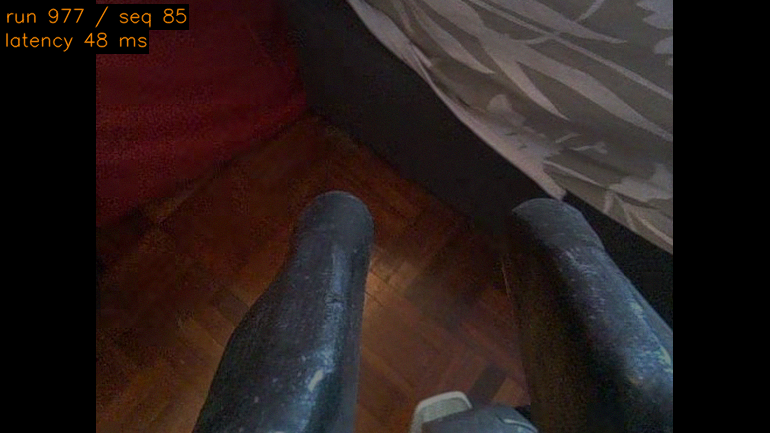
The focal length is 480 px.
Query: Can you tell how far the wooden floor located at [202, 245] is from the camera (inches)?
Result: 22.5
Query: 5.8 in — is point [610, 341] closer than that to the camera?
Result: Yes
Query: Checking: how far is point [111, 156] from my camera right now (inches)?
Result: 19.4
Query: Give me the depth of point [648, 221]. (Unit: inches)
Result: 12.9
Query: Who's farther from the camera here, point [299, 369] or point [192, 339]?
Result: point [192, 339]
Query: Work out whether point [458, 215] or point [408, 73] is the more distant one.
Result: point [458, 215]
